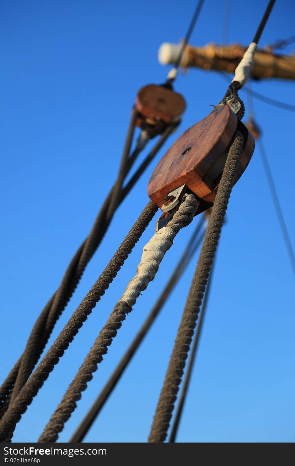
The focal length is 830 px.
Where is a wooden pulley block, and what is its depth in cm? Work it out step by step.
Pixel: (199, 161)
Endpoints: (155, 202), (240, 120)
Size in the image = √((240 − 155)² + (202 − 120)²) = 118 px
True size ≈ 20.0 cm
Depth = focal length × true size ÷ size in the image = 830 × 20.0 ÷ 118 = 140.7 cm
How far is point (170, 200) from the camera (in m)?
1.394
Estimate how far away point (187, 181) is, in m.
1.378
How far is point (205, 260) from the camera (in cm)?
119.4
